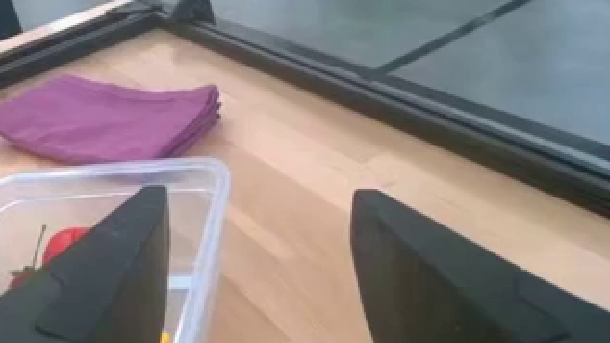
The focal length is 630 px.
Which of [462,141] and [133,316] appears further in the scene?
[462,141]

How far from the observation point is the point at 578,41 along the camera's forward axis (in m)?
2.531

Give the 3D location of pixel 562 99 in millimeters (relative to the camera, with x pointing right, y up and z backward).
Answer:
(828, 241, -2180)

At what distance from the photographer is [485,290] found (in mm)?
76

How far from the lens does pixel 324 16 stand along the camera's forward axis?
3.091 meters

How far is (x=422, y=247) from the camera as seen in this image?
0.086 metres

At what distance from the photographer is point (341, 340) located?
35.4 centimetres

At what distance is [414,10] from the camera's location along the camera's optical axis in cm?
299.8

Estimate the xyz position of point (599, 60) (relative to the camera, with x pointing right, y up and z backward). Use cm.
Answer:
(103.3, 40.0, -238.3)

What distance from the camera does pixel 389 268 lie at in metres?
0.094

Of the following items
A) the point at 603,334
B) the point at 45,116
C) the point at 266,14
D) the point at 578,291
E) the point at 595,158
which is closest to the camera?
the point at 603,334

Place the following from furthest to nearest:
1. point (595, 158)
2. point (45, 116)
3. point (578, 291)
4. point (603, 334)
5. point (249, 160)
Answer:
point (45, 116), point (249, 160), point (595, 158), point (578, 291), point (603, 334)

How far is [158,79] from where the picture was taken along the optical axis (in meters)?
0.683

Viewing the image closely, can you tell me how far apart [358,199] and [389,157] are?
0.398 meters

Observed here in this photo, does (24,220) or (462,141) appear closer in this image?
(24,220)

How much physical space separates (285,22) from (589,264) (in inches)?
112.20

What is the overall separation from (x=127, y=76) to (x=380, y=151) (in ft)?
1.118

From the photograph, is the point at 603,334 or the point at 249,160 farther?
the point at 249,160

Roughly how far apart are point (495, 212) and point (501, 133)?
0.076 meters

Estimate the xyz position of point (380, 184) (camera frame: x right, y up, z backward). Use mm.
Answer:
(53, -8, -474)

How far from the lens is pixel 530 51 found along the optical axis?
8.290 ft

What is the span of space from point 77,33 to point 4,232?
48.3 centimetres

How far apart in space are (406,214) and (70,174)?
1.103ft
